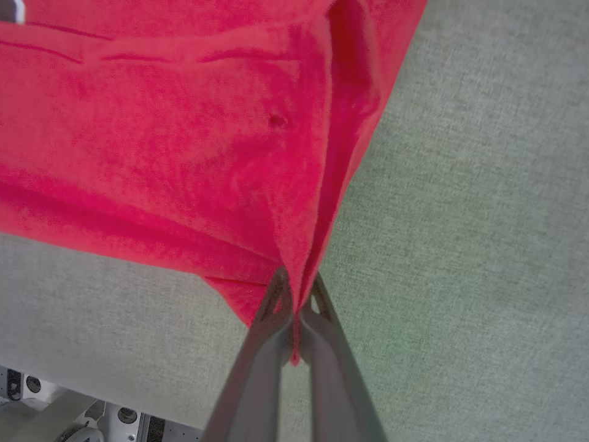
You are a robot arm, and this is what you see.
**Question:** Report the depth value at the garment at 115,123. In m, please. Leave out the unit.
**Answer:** 0.118

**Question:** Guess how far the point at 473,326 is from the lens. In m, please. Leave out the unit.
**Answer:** 0.125

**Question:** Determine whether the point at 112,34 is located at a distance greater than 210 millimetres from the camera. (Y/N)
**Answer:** N

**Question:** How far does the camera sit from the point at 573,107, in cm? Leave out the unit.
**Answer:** 10.9

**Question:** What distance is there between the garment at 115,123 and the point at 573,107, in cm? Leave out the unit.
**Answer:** 17.1

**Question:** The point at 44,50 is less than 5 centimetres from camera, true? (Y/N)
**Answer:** N

